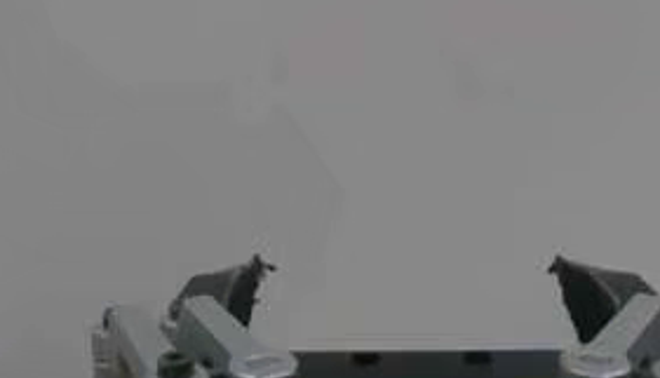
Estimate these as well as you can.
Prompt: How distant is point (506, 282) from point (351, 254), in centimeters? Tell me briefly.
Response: Taking depth into account, point (351, 254) and point (506, 282) are 14.5 cm apart.

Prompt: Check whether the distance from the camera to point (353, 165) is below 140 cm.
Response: yes

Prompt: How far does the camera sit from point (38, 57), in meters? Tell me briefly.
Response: Relative to the camera, point (38, 57) sits at a depth of 0.706 m.

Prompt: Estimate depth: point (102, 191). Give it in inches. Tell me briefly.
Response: From the viewpoint of this photo, point (102, 191) is 28.2 in away.

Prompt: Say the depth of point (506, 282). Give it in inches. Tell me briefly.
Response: The range from the camera to point (506, 282) is 28.2 in.

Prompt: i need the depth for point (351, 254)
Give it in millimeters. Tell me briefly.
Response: Point (351, 254) has a depth from the camera of 716 mm.

